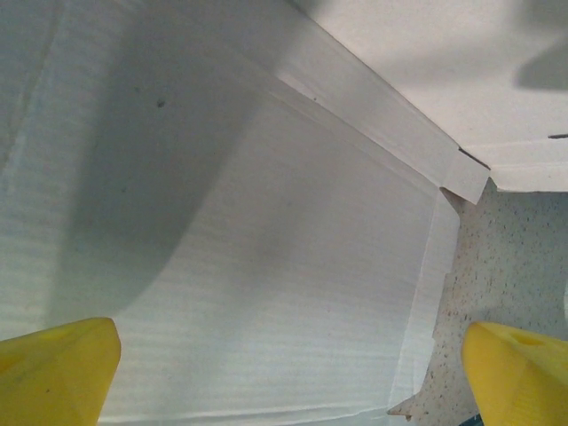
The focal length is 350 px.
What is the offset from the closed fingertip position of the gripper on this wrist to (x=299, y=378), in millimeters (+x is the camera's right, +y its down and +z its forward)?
(5, 37, 55)

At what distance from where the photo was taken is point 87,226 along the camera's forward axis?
0.096 metres

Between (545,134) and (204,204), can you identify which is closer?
(204,204)

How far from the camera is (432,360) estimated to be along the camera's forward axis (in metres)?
0.214

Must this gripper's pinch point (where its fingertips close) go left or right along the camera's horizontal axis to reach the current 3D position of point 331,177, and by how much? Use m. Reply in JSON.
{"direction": "right", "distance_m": 0.019}

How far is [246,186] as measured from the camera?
0.410 ft

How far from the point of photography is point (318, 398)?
15.6 cm

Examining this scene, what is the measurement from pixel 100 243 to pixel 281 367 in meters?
0.087

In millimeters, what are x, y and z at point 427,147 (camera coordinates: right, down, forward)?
(79, -36, 190)

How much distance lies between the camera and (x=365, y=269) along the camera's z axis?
16.8 cm

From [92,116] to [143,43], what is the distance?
2.7 cm

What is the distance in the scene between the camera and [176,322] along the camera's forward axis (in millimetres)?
113

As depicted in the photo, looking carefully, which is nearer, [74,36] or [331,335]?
[74,36]

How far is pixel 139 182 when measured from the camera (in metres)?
0.103

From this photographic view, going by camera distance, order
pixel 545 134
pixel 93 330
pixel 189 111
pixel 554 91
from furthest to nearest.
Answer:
pixel 545 134 > pixel 554 91 > pixel 189 111 > pixel 93 330

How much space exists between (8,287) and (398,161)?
163mm

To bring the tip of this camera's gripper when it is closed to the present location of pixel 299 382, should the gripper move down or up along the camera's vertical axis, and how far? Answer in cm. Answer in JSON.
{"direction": "down", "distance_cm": 3.9}

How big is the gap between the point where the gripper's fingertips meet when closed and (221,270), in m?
0.040

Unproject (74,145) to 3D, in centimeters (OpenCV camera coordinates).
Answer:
(-5.7, -1.8, 9.3)

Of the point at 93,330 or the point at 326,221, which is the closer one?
the point at 93,330

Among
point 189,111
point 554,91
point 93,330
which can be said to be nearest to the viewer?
point 93,330

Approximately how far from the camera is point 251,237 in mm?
128

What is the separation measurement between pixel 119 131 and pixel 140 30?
0.030 m

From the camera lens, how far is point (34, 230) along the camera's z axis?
8.9 cm

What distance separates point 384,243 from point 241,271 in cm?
8.3

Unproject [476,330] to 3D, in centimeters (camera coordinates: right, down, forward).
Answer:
(4.9, 3.0, 8.7)

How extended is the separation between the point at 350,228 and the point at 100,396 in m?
0.113
